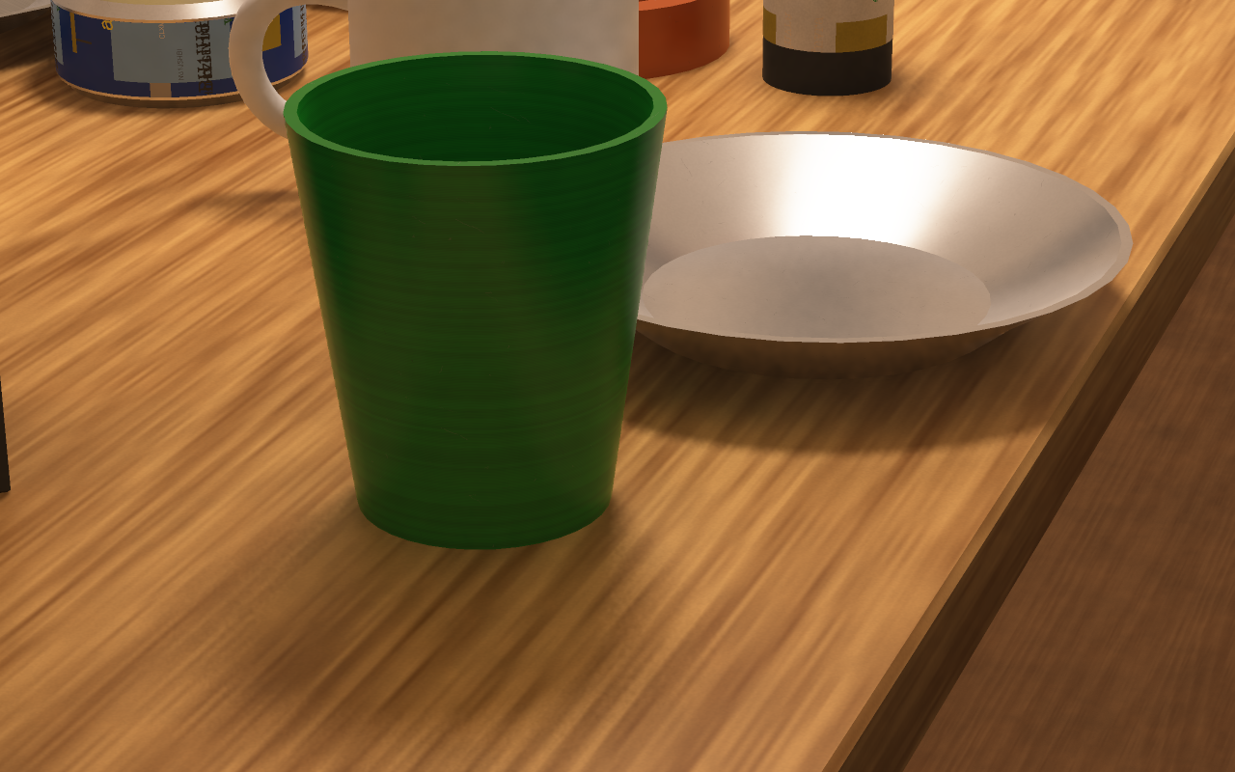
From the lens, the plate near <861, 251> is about 82.2 cm away.
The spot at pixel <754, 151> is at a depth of 85.3 cm.
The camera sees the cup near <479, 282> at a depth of 62.2 cm.
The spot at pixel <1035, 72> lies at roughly 99.6 cm from the camera.
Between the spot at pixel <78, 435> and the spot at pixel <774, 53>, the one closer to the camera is the spot at pixel <78, 435>.
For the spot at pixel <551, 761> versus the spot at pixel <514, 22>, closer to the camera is the spot at pixel <551, 761>.
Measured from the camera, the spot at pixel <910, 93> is 97.5 cm away.
